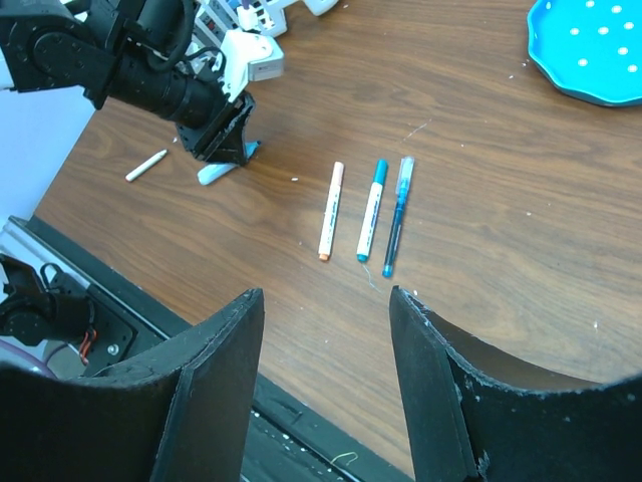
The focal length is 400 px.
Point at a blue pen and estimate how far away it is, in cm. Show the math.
Pixel: (406, 166)
Edge pixels: (388, 277), (408, 157)
Apparent size = sqrt((408 - 388)^2 + (277 - 157)^2) = 122 px
Actual size: about 14.2 cm
Depth = focal length * actual size / apparent size = 400 * 14.2 / 122 = 46.6 cm
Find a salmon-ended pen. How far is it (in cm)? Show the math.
Pixel: (337, 173)
Edge pixels: (323, 260), (339, 162)
Apparent size = sqrt((339 - 323)^2 + (260 - 162)^2) = 99 px
Actual size: about 12.3 cm
Depth = focal length * actual size / apparent size = 400 * 12.3 / 99 = 49.7 cm
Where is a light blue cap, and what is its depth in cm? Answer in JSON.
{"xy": [382, 166], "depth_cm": 46.2}
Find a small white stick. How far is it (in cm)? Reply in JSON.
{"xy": [147, 165], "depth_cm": 60.6}
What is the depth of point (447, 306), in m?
0.40
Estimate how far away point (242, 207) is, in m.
0.53
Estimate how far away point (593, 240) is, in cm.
37.0
